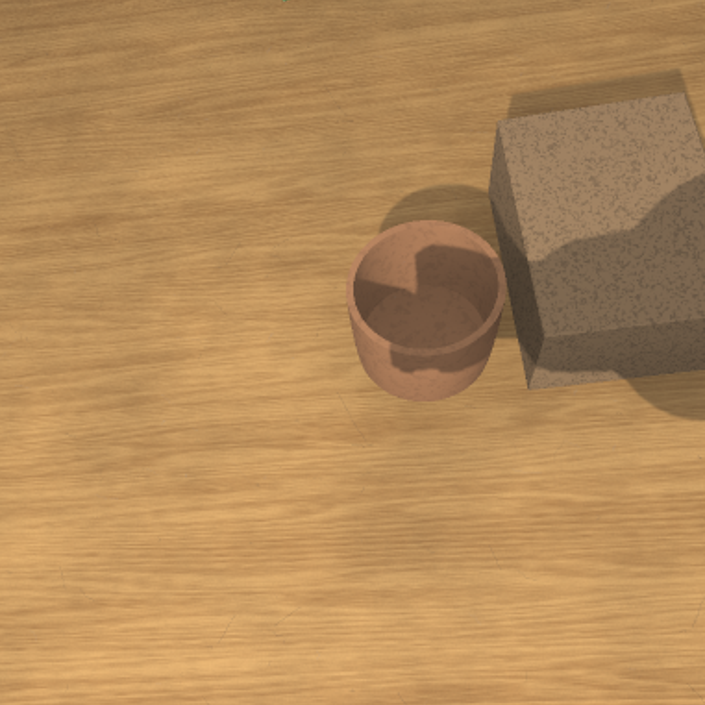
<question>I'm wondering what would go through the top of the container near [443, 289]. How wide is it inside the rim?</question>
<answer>5.8cm.</answer>
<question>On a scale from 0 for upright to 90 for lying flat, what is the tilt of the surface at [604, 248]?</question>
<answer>90 degrees.</answer>
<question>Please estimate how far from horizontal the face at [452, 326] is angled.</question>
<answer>0 degrees.</answer>
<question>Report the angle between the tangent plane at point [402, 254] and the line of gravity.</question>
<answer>1 degree.</answer>
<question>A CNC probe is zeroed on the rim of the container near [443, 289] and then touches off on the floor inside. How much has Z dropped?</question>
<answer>4.3cm.</answer>
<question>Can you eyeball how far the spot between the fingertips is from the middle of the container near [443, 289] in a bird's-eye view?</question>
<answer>18.4cm.</answer>
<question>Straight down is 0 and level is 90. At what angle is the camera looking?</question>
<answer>28 degrees.</answer>
